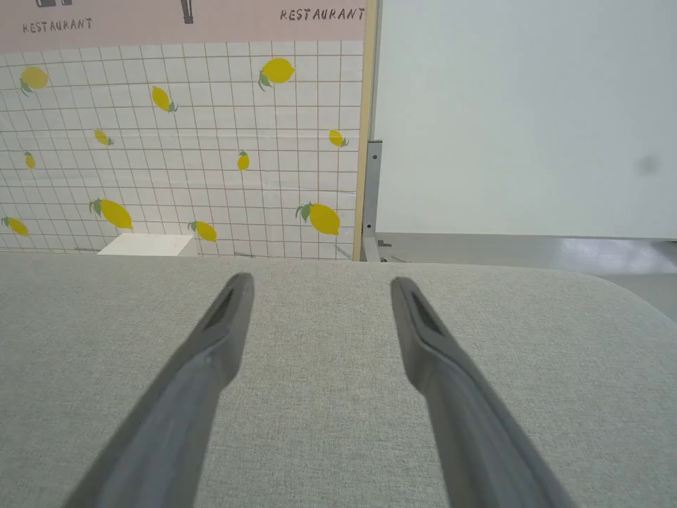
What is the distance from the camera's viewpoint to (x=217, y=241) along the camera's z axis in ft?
3.111

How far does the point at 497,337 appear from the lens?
323 mm

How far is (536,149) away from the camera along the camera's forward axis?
991 mm

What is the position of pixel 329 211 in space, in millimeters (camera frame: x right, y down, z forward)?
(-22, -110, 901)

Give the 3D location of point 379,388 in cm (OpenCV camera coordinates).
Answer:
(3.1, 10.0, 26.2)

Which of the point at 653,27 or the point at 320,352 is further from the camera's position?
the point at 653,27

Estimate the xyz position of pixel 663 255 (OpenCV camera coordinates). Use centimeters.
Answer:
(107.2, 0.6, 120.0)

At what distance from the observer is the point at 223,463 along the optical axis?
0.677 ft

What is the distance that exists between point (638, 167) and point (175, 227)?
4.277 feet

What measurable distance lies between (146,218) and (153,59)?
0.401 m

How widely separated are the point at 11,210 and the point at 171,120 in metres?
0.590

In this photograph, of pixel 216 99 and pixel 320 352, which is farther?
pixel 216 99

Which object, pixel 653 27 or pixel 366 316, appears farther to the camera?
pixel 653 27

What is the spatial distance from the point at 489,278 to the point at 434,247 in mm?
767

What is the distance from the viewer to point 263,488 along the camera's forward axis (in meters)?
0.196

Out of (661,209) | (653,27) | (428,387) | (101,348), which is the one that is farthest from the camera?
(661,209)

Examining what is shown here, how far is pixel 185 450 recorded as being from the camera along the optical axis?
2.36 inches

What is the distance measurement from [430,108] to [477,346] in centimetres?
79.1

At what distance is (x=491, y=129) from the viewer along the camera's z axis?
0.965 meters

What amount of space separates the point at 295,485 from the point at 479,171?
99.9cm

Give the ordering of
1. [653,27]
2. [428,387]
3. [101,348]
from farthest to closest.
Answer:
[653,27], [101,348], [428,387]

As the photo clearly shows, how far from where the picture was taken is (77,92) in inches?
29.61

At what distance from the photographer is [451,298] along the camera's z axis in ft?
1.233
